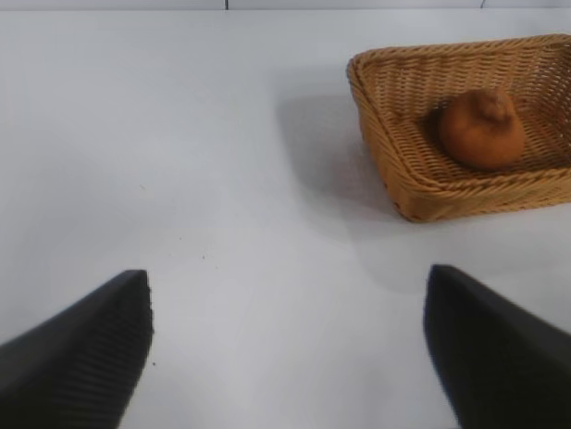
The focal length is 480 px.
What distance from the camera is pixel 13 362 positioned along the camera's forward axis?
0.252ft

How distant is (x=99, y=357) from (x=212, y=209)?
363 mm

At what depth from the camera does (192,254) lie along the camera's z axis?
423 mm

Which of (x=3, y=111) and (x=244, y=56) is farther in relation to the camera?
(x=244, y=56)

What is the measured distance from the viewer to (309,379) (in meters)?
0.36

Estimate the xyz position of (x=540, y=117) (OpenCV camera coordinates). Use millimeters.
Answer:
(296, -113, 551)

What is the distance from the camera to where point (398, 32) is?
669 mm

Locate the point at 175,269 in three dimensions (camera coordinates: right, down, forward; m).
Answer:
(-0.094, 0.047, 0.413)

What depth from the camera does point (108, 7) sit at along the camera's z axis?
64.8 centimetres

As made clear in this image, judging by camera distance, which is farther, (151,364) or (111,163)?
(111,163)

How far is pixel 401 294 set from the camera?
41.3 centimetres

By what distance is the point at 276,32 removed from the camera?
2.121 ft

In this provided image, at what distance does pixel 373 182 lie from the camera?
1.612 feet

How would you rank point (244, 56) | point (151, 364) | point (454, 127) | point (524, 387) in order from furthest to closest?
point (244, 56)
point (454, 127)
point (151, 364)
point (524, 387)

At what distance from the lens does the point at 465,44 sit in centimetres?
49.9

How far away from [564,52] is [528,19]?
0.803ft

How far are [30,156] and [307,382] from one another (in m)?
0.35

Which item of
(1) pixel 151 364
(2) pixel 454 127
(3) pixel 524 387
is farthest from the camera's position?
(2) pixel 454 127

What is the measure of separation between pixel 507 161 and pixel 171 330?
1.191 ft

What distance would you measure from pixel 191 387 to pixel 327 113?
335mm

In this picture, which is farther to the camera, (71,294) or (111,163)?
(111,163)

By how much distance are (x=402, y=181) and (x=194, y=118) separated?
255mm

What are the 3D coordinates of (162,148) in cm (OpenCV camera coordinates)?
(-12.8, -6.9, 49.9)
